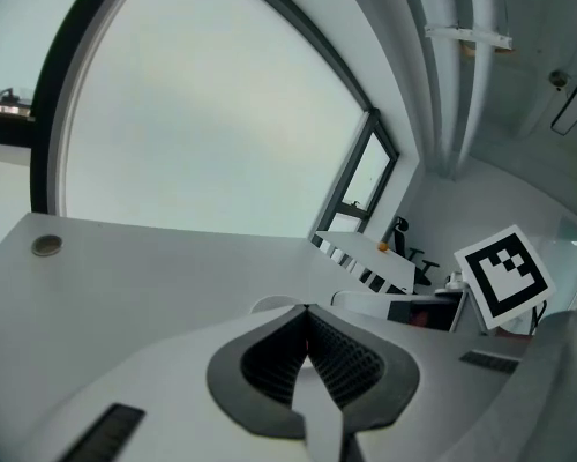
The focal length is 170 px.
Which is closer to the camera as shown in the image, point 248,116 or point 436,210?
point 248,116

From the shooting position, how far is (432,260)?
2239 mm

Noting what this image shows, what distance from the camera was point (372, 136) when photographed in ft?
4.431

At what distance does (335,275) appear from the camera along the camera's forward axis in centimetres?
56.0

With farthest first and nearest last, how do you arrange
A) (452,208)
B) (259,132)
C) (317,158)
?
(452,208), (317,158), (259,132)

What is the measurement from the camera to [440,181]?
214.4cm

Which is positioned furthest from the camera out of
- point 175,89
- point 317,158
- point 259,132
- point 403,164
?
point 403,164

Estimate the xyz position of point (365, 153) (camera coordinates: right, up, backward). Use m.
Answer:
(0.699, 0.718, -1.418)

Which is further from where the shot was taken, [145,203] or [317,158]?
[317,158]

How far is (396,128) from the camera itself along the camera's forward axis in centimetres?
124.9

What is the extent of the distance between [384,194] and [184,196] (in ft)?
6.728

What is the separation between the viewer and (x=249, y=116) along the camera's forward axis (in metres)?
0.719

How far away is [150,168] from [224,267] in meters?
0.561

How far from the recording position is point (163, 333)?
199 mm

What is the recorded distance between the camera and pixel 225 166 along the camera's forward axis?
0.786m

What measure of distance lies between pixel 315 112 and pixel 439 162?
206.3cm

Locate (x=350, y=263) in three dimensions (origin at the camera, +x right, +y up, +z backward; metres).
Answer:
(0.753, -0.413, -2.052)

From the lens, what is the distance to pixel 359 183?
1.622m

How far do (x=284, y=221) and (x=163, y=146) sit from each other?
0.852 m

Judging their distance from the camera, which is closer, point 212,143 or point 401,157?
point 212,143

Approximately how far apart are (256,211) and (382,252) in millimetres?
946

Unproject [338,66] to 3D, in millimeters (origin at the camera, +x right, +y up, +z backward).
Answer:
(279, 980, -761)

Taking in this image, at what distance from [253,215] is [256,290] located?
73.0 centimetres
